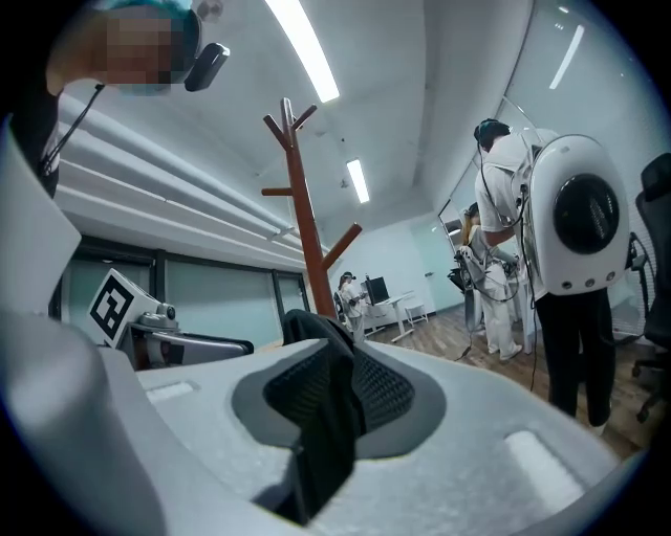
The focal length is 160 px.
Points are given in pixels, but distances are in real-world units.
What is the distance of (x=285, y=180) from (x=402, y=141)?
2432 mm

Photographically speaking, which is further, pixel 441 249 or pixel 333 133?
pixel 441 249

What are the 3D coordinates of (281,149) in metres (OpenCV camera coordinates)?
(-0.892, -1.877, 2.125)

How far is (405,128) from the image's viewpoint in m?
2.213

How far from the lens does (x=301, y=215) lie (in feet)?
0.941

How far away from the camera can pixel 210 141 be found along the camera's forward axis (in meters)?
1.474

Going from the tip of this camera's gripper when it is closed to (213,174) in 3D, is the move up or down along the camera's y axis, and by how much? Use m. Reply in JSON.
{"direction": "up", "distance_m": 1.230}

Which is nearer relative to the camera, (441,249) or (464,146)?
(464,146)

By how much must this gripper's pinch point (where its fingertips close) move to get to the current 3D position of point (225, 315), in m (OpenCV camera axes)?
(-1.361, 0.560, 1.562)

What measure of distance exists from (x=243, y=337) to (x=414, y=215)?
15.404 ft

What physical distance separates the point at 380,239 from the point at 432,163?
230.3 centimetres

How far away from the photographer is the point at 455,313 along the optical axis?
10.165 feet

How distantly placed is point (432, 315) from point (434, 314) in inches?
2.37

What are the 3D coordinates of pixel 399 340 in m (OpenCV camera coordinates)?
(1.235, 1.477, 2.828)

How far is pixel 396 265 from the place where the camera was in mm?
4042

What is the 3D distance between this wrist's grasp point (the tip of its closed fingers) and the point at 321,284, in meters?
0.157

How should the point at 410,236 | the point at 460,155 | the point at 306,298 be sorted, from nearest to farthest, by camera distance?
the point at 460,155
the point at 306,298
the point at 410,236

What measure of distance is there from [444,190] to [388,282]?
2.620 metres

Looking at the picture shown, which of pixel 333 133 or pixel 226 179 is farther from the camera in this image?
pixel 333 133

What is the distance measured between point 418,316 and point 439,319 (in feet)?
1.907

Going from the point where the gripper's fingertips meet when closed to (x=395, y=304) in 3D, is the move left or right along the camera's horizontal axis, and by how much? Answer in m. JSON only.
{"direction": "right", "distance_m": 1.171}

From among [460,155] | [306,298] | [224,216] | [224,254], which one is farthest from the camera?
[306,298]

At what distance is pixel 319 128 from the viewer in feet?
6.431

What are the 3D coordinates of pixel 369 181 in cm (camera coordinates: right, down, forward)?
(79.1, -206.5, 356.1)

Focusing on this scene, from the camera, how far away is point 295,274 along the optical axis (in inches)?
135.90

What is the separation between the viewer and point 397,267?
4.025 meters

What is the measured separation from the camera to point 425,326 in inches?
123.48
